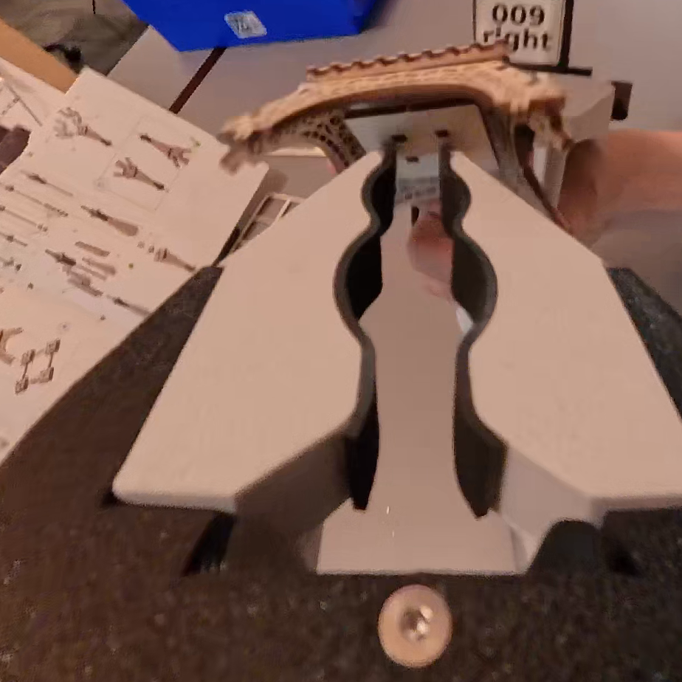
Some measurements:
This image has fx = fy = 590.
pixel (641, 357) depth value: 0.078 m
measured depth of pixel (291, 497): 0.073 m
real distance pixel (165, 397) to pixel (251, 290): 0.021 m
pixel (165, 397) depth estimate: 0.081 m
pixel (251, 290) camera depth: 0.095 m
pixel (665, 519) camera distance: 0.063 m
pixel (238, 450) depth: 0.075 m
